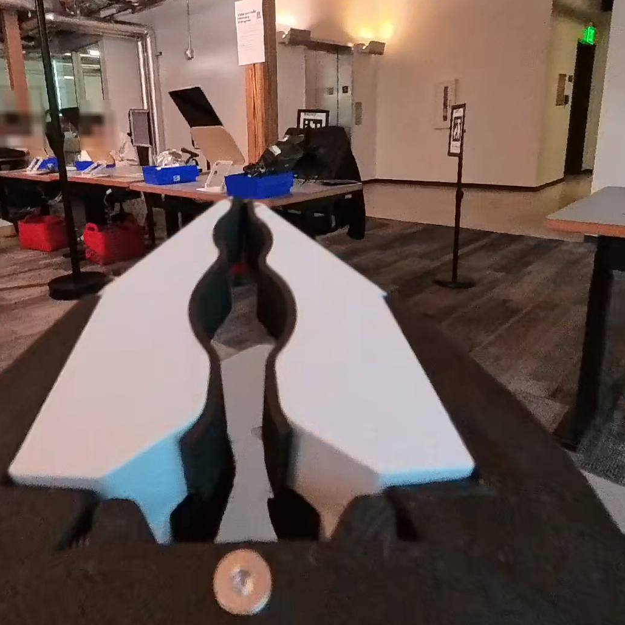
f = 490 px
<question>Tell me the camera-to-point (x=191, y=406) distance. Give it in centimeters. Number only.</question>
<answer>7.4</answer>
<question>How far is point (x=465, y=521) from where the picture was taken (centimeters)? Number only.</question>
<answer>6.6</answer>
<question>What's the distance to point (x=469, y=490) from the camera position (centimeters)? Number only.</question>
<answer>7.0</answer>
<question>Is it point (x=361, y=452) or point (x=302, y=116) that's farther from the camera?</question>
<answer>point (x=302, y=116)</answer>
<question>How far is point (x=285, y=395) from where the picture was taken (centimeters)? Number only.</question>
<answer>7.8</answer>
